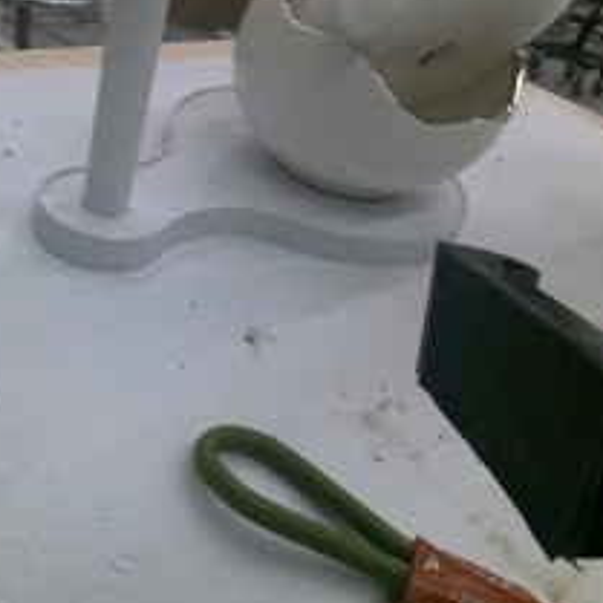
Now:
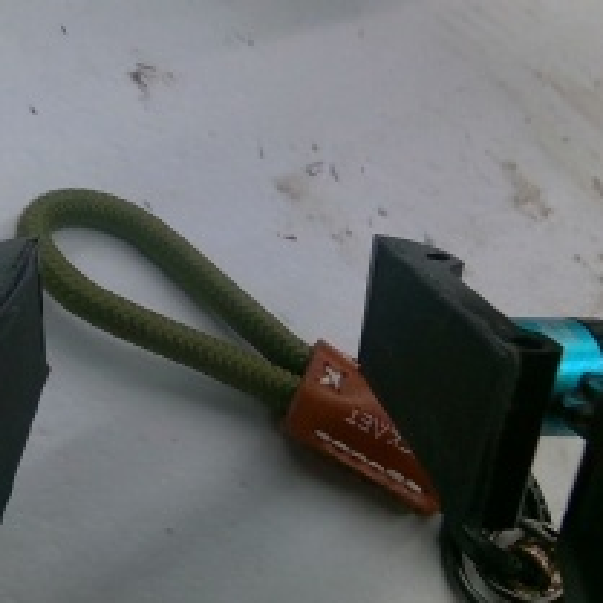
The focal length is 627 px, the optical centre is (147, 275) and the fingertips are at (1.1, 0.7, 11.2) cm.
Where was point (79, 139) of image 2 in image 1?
[219, 387]
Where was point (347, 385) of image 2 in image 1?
[446, 570]
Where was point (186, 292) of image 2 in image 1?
[311, 500]
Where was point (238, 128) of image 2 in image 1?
[326, 375]
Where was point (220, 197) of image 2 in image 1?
[323, 428]
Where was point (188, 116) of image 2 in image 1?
[290, 367]
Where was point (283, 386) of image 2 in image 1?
[397, 571]
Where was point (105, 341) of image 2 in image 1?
[263, 537]
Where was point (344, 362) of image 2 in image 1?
[439, 552]
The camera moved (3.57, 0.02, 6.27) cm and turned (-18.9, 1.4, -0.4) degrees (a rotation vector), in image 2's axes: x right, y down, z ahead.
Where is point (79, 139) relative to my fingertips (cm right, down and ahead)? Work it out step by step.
In image 1: (219, 387)
Lens distortion: small
With the camera's turn undone = (219, 387) rotated by (18.9, -1.4, 0.4) degrees = (203, 179)
Disparity in x = 203 − 79 = 124 px
Pixels from centre = 203 − 147 = 56 px
Depth = (focal length × move right − pixels from centre × move ahead) ÷ disparity = (627 × 3.57 − 56 × 6.27) ÷ 124 = (2238.39 − 351.12) ÷ 124 = 1887.27 ÷ 124 = 15.2 cm
Right of the camera = (x − centre x) × depth ÷ focal length = (79 − 147) × 15.2 ÷ 627 = -1.6 cm
Down from the camera = (y − centre y) × depth ÷ focal length = (139 − 275) × 15.2 ÷ 627 = -3.3 cm
Offset = (right, down, depth) − fingertips = (-1.6, -3.3, 15.2) − (1.1, 0.7, 11.2) = (-2.7, -4.0, 4.0) cm
Between the fingers? no
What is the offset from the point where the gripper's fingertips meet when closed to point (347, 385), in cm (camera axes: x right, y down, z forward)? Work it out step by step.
In image 1: (446, 570)
Lens distortion: small
With the camera's turn undone = (446, 570) rotated by (18.9, -1.4, 0.4) degrees = (400, 344)
Disparity in x = 400 − 347 = 53 px
Pixels from centre = 400 − 147 = 253 px
Depth = (focal length × move right − pixels from centre × move ahead) ÷ disparity = (627 × 3.57 − 253 × 6.27) ÷ 53 = (2238.39 − 1586.31) ÷ 53 = 652.08 ÷ 53 = 12.3 cm
Right of the camera = (x − centre x) × depth ÷ focal length = (347 − 147) × 12.3 ÷ 627 = 3.9 cm
Down from the camera = (y − centre y) × depth ÷ focal length = (385 − 275) × 12.3 ÷ 627 = 2.2 cm
Offset = (right, down, depth) − fingertips = (3.9, 2.2, 12.3) − (1.1, 0.7, 11.2) = (2.8, 1.5, 1.1) cm
Between the fingers? maybe
